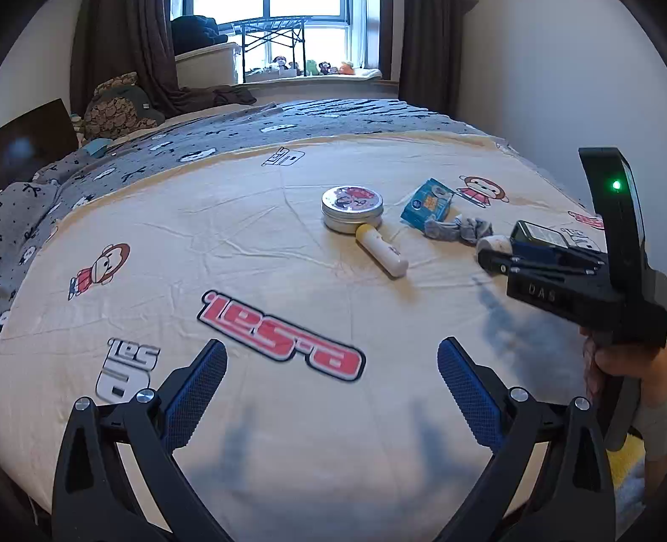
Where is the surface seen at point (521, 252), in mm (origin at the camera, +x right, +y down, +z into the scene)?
(180, -17, 202)

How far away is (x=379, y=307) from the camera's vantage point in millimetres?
206

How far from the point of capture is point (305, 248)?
25.9cm

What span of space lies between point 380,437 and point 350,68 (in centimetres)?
244.4

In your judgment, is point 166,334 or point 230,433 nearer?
point 230,433

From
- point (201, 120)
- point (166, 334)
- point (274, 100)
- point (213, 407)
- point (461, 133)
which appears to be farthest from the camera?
point (274, 100)

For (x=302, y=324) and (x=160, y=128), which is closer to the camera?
(x=302, y=324)

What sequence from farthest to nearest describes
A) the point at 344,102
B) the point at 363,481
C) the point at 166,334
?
the point at 344,102 → the point at 166,334 → the point at 363,481

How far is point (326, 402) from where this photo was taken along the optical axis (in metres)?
0.150

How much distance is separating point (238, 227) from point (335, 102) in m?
1.047

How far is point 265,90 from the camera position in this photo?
1266mm

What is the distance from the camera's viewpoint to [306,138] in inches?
19.69

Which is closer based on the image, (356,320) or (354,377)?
(354,377)

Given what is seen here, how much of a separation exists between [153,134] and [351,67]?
1.725 m

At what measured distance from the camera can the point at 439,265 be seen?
0.240 m

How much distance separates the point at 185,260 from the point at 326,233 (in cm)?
15.8

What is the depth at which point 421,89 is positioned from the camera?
1.285 metres

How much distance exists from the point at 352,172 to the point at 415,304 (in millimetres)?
264

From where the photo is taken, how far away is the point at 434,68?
46.24 inches

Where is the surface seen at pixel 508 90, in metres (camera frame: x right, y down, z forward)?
(1.044, -1.072, 0.995)

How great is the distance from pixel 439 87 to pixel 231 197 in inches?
63.87

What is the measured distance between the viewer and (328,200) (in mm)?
276

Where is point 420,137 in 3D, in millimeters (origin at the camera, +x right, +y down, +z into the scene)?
(211, -323, 548)
